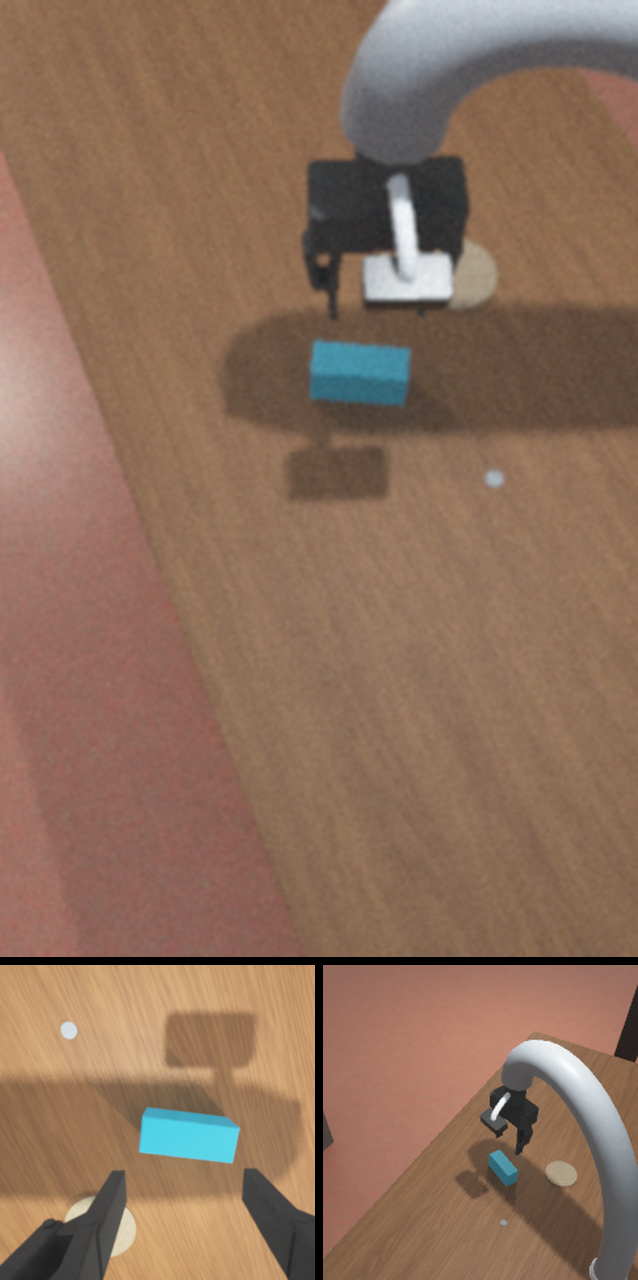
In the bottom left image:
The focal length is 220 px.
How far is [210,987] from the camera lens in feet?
0.777

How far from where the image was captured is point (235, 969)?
0.231 metres

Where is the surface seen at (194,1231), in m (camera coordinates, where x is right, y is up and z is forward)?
(0.052, -0.153, 0.311)

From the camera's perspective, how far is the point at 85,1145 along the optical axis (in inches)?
11.34

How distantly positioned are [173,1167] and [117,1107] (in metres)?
0.105

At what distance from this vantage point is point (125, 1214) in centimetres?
30.5

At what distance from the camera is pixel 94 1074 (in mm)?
266

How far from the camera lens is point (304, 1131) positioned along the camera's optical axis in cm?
26.9

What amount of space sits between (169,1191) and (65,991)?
0.267 meters

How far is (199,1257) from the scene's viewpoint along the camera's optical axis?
32.1 centimetres

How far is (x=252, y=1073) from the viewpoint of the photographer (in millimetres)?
256

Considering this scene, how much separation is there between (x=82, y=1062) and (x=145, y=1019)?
0.088 meters

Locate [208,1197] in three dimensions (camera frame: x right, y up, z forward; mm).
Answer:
(68, -100, 297)

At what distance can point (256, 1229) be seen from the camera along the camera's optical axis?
30.6cm

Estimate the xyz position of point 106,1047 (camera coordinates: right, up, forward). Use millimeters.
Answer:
(-58, 86, 258)
